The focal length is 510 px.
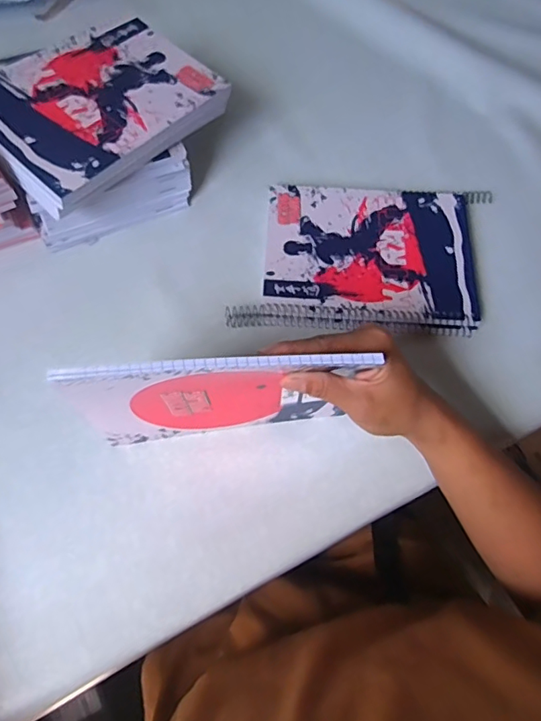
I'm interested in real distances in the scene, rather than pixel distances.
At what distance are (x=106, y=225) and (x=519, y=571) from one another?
1.523 feet

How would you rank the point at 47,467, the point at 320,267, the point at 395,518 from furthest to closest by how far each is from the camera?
the point at 395,518, the point at 320,267, the point at 47,467

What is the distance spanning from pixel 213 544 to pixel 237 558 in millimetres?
21

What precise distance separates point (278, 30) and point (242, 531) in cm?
59.0

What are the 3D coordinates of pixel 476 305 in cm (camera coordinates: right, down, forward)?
(18.6, -4.9, 45.8)

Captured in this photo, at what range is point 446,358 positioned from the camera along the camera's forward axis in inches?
17.99

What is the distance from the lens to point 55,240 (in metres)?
0.491

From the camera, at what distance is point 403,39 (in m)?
0.600

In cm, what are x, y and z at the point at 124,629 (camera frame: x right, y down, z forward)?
(-10.5, 19.4, 36.5)

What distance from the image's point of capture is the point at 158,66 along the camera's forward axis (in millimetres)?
483

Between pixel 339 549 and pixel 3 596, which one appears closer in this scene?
pixel 3 596

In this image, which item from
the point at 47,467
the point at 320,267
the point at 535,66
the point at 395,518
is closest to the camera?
the point at 47,467

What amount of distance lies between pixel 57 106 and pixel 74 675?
0.459 metres

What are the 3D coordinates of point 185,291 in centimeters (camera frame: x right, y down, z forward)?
(-8.0, -6.6, 47.9)

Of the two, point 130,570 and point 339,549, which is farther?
point 339,549

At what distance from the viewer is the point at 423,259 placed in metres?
0.484

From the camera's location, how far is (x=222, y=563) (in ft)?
1.264

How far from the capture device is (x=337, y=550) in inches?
20.08

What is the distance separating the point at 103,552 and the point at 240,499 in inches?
4.36

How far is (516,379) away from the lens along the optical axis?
1.479 ft

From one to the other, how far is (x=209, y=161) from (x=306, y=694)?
484 mm

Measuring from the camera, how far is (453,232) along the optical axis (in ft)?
1.627

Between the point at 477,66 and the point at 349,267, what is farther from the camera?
the point at 477,66
